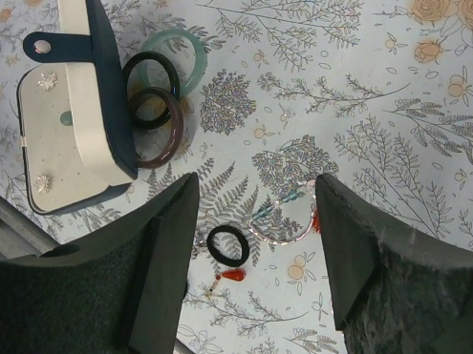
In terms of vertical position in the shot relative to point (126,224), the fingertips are further up.
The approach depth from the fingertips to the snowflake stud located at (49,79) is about 20.5 centimetres.
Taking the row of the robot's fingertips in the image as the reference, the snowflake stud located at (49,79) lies above it.
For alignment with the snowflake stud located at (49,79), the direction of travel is left.
